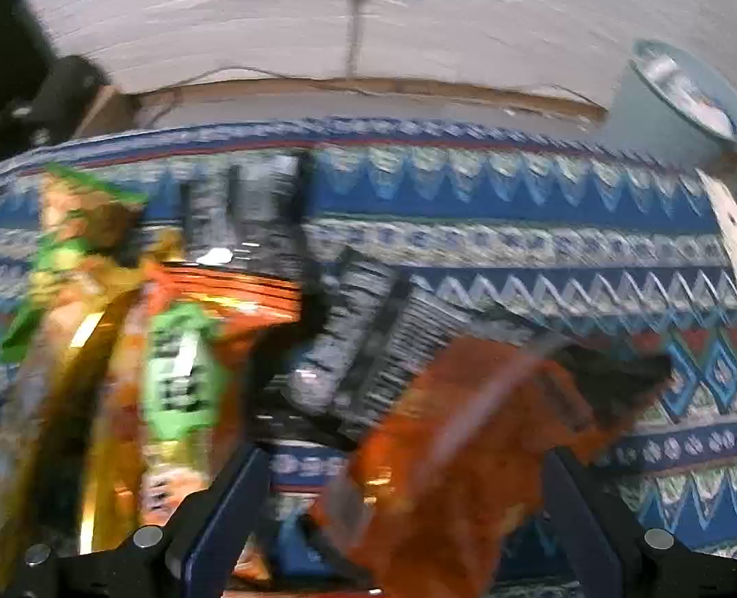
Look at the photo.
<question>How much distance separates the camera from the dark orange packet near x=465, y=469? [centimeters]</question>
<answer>Around 13.6 cm.</answer>
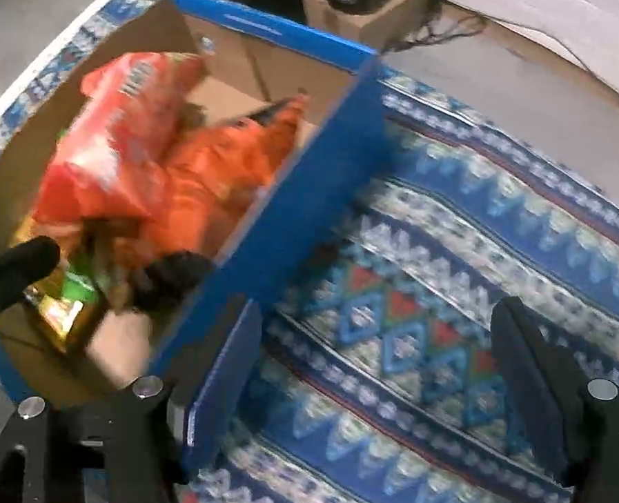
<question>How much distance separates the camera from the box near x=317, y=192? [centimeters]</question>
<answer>Around 26.2 cm.</answer>
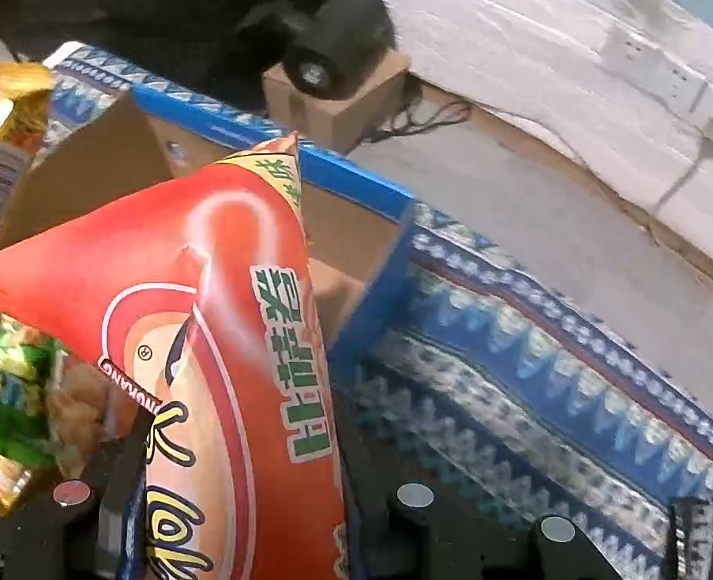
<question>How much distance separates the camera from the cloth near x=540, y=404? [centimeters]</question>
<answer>Around 30.6 cm.</answer>
